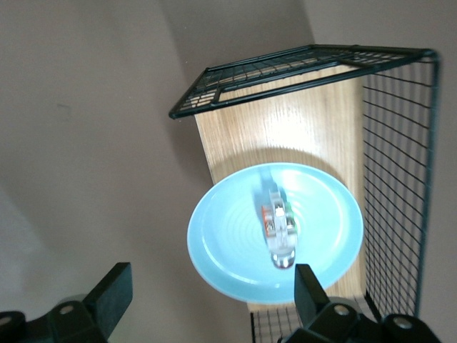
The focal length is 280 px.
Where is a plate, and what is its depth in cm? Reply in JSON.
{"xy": [229, 253], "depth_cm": 32.4}
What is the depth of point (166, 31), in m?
0.368
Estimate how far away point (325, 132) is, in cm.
26.6
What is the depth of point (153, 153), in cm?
44.3
